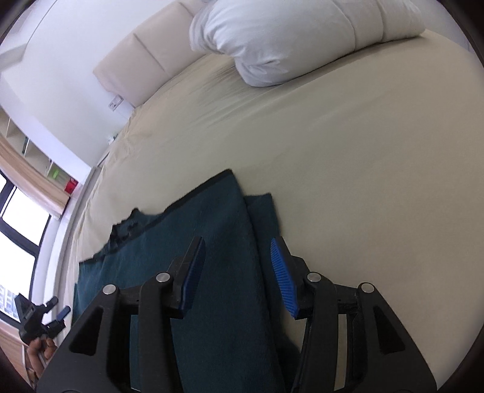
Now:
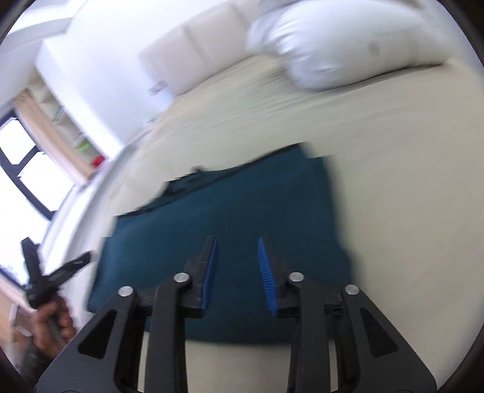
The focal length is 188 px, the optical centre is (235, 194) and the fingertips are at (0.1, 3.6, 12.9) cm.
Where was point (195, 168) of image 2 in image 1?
[135, 211]
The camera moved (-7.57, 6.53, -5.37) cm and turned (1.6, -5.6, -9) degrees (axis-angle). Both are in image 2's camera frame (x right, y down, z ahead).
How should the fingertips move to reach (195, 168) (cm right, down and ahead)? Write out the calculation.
Same point in image 1: (135, 211)
Lens distortion: too large to triangulate
Estimated depth: about 36.9 cm
Right of the camera = (x - centre x) * depth / focal length = (195 - 235) * 36.9 / 188 = -7.9 cm
Down from the camera = (y - centre y) * depth / focal length = (168 - 194) * 36.9 / 188 = -5.1 cm
From the fingertips = (right, down, depth) - fingertips = (-7.9, -5.1, 36.9) - (0.1, 3.6, 12.9) = (-8.0, -8.7, 24.0) cm
If I closed now, would that point be between the fingertips? no
